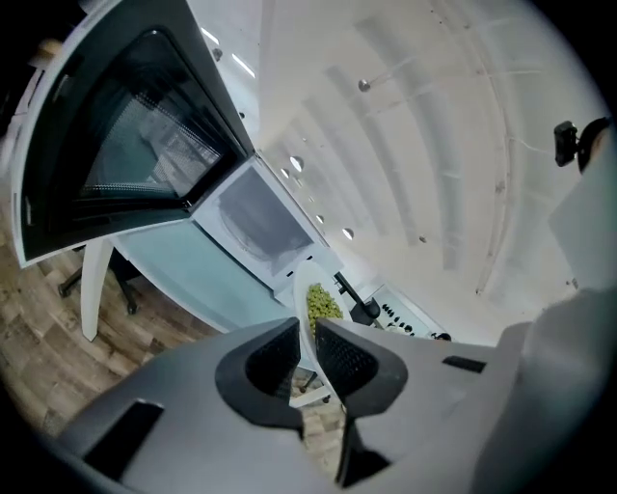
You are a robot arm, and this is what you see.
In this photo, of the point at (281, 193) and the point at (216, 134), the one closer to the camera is the point at (216, 134).
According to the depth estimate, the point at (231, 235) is three hundred ninety-four millimetres from the camera.
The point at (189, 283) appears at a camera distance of two hundred twenty-four millimetres.
